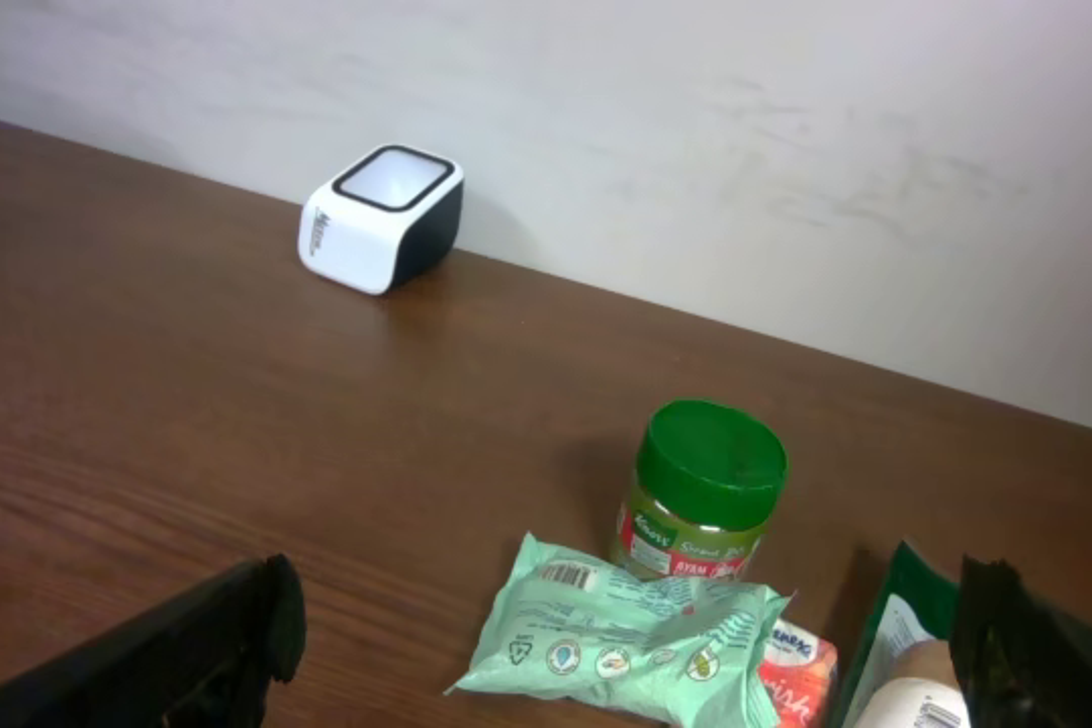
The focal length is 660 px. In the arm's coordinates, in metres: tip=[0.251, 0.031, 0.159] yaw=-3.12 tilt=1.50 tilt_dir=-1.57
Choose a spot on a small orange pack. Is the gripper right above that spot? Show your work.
Small orange pack: at (797, 678)
Where the gripper would land: below the picture
Offset right in the picture: about 0.111 m
Offset up in the picture: about 0.108 m
Picture right, in the arm's axes = (cos(yaw), sin(yaw)) = (cos(-3.12), sin(-3.12)) = (-1.000, -0.022)
Picture up, in the arm's axes = (-sin(yaw), cos(yaw)) = (0.022, -1.000)
Move = offset right * picture right + offset up * picture up = 0.111 * (-1.000, -0.022) + 0.108 * (0.022, -1.000) = (-0.109, -0.110) m
Goal = tip + move = (0.251, 0.031) + (-0.109, -0.110) = (0.142, -0.079) m
Distance to move = sqrt((-0.109)^2 + (-0.110)^2) = 0.155 m
Lined up (within 0.02 m)? 0.155 >= 0.02, so no
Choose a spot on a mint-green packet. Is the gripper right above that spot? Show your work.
Mint-green packet: at (625, 627)
Where the gripper would land: below the picture
Offset right in the picture: about 0.035 m
Offset up in the picture: about 0.110 m
Picture right, in the arm's axes = (cos(yaw), sin(yaw)) = (cos(-3.12), sin(-3.12)) = (-1.000, -0.022)
Picture up, in the arm's axes = (-sin(yaw), cos(yaw)) = (0.022, -1.000)
Move = offset right * picture right + offset up * picture up = 0.035 * (-1.000, -0.022) + 0.110 * (0.022, -1.000) = (-0.033, -0.111) m
Goal = tip + move = (0.251, 0.031) + (-0.033, -0.111) = (0.218, -0.080) m
Distance to move = sqrt((-0.033)^2 + (-0.111)^2) = 0.116 m
Lined up (within 0.02 m)? 0.116 >= 0.02, so no
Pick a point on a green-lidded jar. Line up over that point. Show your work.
Green-lidded jar: at (706, 486)
Where the gripper would land: below the picture
Offset right in the picture: about 0.059 m
Offset up in the picture: about 0.146 m
Picture right, in the arm's axes = (cos(yaw), sin(yaw)) = (cos(-3.12), sin(-3.12)) = (-1.000, -0.022)
Picture up, in the arm's axes = (-sin(yaw), cos(yaw)) = (0.022, -1.000)
Move = offset right * picture right + offset up * picture up = 0.059 * (-1.000, -0.022) + 0.146 * (0.022, -1.000) = (-0.056, -0.147) m
Goal = tip + move = (0.251, 0.031) + (-0.056, -0.147) = (0.195, -0.116) m
Distance to move = sqrt((-0.056)^2 + (-0.147)^2) = 0.157 m
Already lined up (within 0.02 m)? 0.157 >= 0.02, so no
